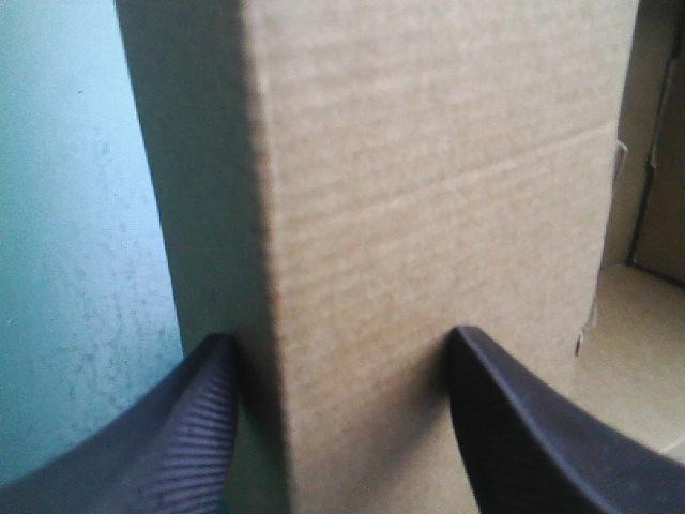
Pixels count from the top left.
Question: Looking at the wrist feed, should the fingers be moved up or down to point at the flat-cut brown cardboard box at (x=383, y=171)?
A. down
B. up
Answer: B

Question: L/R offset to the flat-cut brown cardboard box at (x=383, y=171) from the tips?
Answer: Right by 0.6 cm

